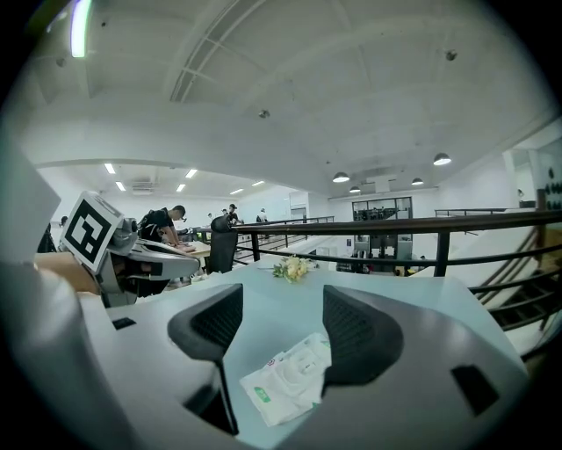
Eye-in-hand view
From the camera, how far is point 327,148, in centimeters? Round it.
386
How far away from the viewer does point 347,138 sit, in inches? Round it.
130
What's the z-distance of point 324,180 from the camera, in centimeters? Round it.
570
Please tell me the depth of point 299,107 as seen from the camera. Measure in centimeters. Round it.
240
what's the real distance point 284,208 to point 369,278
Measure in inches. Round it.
211
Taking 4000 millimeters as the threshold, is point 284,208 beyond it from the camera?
Yep.
